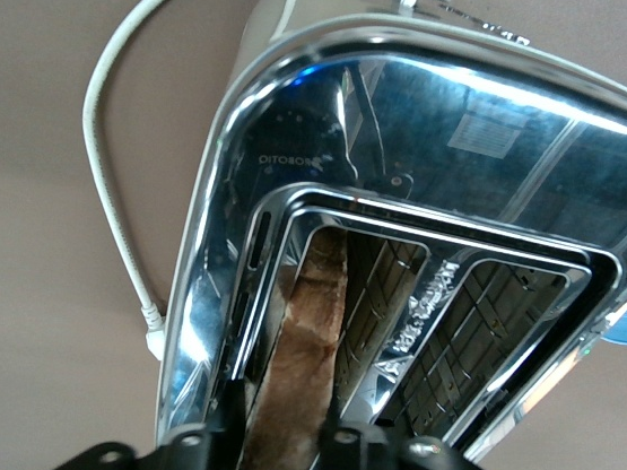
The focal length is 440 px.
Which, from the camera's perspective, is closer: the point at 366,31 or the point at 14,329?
the point at 366,31

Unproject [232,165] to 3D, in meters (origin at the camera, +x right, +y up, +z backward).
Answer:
(-0.021, 0.018, -0.111)

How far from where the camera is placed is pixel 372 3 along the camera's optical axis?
0.421ft

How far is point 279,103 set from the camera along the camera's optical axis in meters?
0.102

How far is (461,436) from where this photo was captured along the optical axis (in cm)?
19.5

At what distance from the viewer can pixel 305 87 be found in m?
0.100

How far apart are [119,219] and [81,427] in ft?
0.935

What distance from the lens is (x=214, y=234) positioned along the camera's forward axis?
0.400 ft

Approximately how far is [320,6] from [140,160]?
211 millimetres

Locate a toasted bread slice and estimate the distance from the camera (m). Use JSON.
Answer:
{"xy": [308, 357], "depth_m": 0.127}

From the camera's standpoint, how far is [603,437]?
22.32 inches

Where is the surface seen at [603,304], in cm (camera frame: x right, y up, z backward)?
(9.9, -2.4, -14.9)

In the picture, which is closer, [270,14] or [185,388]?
[185,388]

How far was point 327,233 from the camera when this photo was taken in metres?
0.147

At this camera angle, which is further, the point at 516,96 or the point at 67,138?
the point at 67,138

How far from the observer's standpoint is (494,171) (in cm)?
11.4

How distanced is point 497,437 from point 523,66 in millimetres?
163

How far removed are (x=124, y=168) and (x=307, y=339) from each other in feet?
0.740
